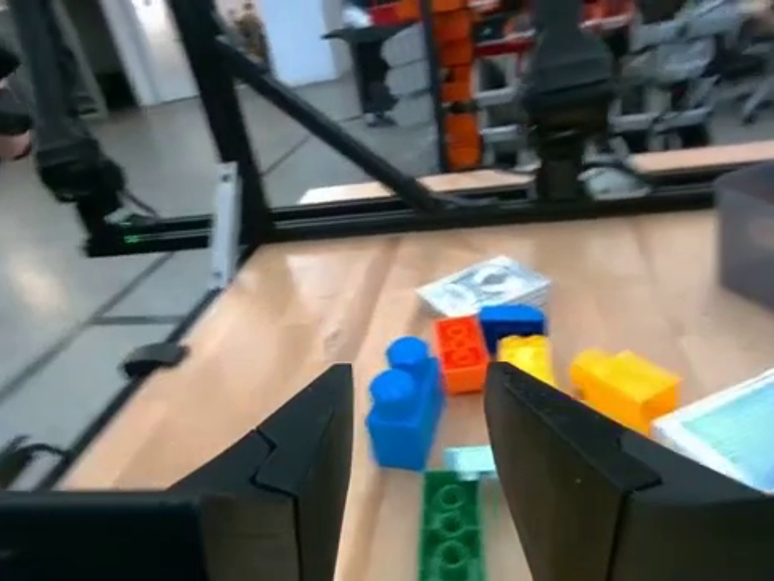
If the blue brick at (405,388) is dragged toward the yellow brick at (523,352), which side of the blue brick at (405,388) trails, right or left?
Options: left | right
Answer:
left
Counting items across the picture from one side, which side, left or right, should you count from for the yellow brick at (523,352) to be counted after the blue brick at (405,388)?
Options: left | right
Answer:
left
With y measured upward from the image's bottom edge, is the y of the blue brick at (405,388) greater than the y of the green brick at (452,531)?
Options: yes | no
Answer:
yes
